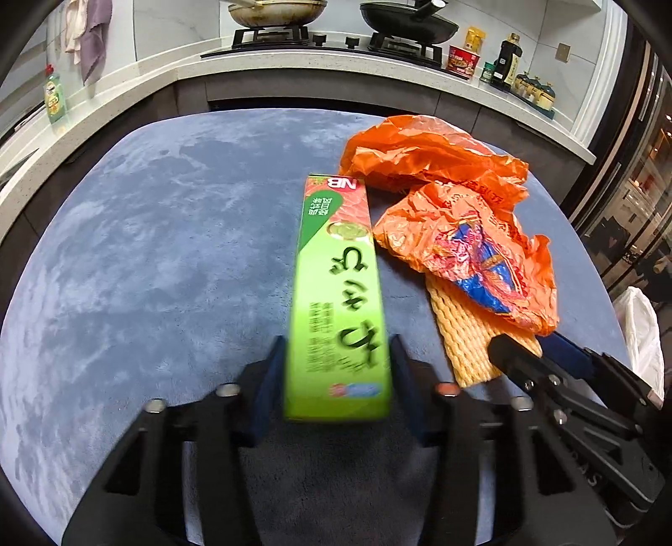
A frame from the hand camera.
### Estimate how far from the lens the point at (x=468, y=171) is. Answer in a sentence.
The depth of the point at (x=468, y=171) is 14.8 centimetres.

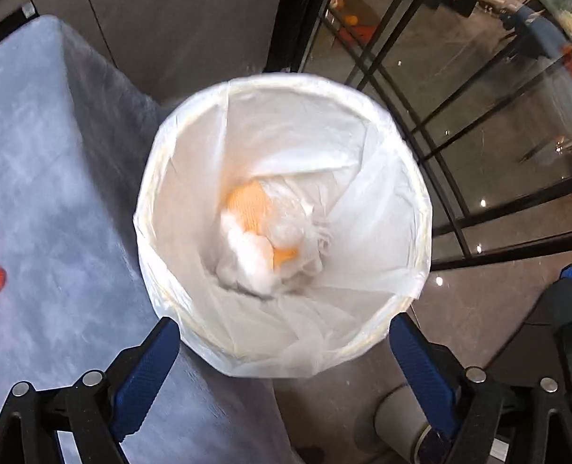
### Estimate how far from the lens the point at (x=320, y=93) is. Answer in a sentence.
The depth of the point at (x=320, y=93) is 23.4 centimetres.

